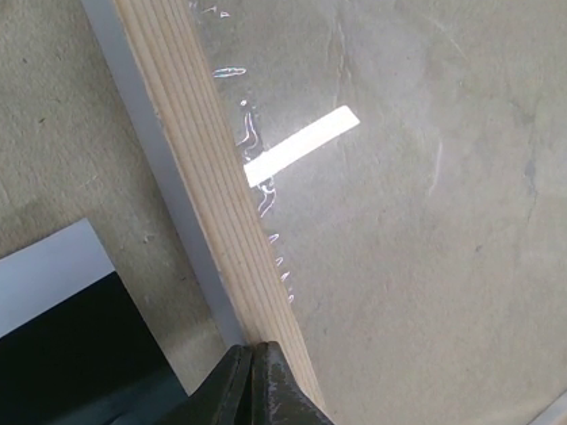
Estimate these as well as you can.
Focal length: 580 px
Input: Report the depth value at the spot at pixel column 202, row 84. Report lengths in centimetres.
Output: 12.9
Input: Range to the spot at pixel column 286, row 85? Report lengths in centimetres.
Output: 15.8
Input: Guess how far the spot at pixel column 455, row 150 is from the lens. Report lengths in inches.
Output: 7.8
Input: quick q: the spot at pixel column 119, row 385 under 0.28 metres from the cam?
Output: yes
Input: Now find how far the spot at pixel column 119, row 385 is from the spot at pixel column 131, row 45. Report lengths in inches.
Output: 3.2
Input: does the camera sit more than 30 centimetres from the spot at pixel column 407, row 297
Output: no
